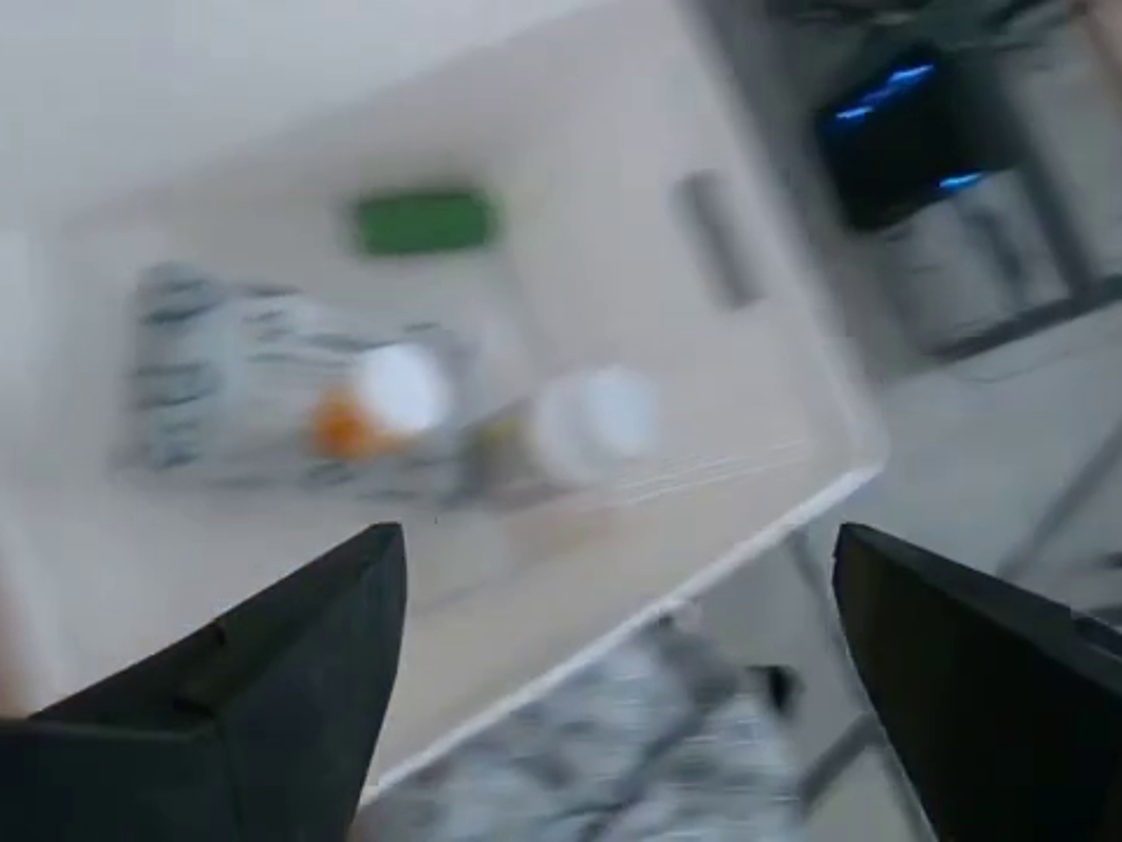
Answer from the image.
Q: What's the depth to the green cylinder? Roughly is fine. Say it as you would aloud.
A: fifty-one centimetres
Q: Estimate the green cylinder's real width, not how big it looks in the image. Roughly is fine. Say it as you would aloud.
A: five centimetres
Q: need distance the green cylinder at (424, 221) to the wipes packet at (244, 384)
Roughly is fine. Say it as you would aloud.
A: eighteen centimetres
